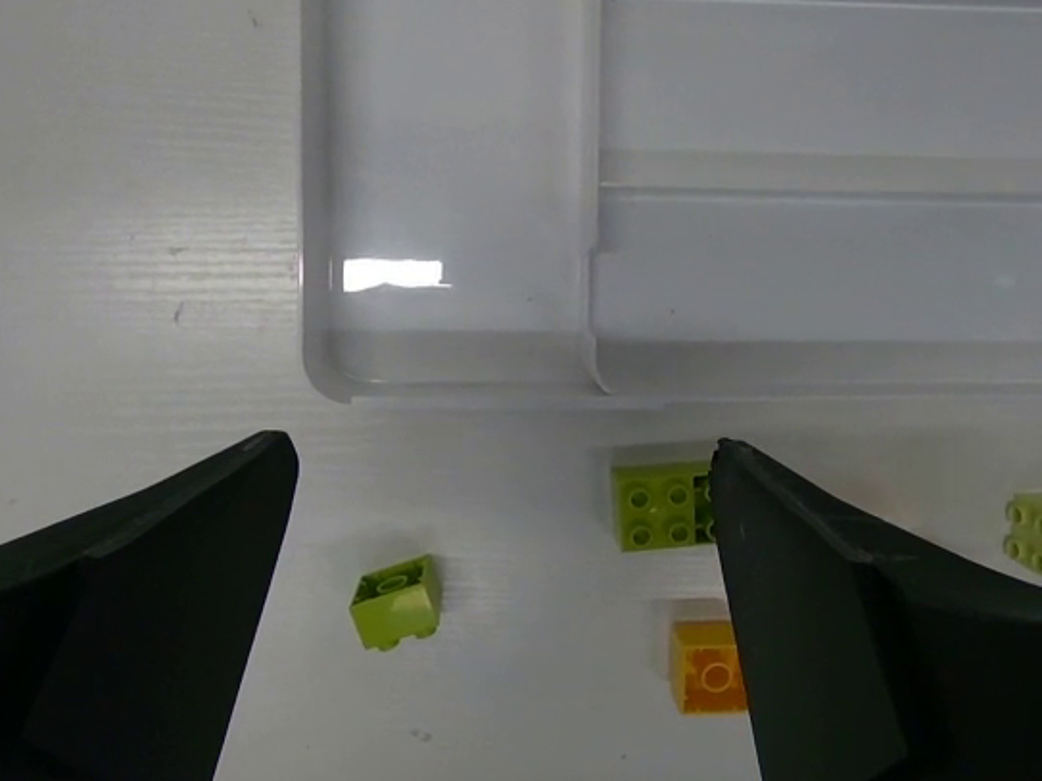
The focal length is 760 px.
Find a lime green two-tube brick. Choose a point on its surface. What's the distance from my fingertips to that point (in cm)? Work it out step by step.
Where the fingertips would meet: at (493, 452), depth: about 14.9 cm
Lime green two-tube brick: at (663, 503), depth: about 31.2 cm
Forward = object depth - fingertip depth = 31.2 - 14.9 = 16.3 cm
Right of the fingertips: about 6.4 cm
Down from the fingertips: about 4.0 cm
Distance = sqrt(forward^2 + right^2 + down^2) = sqrt(16.3^2 + 6.4^2 + 4.0^2) = 18.0 cm
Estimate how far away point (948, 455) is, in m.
0.33
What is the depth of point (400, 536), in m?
0.32
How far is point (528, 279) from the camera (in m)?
0.31
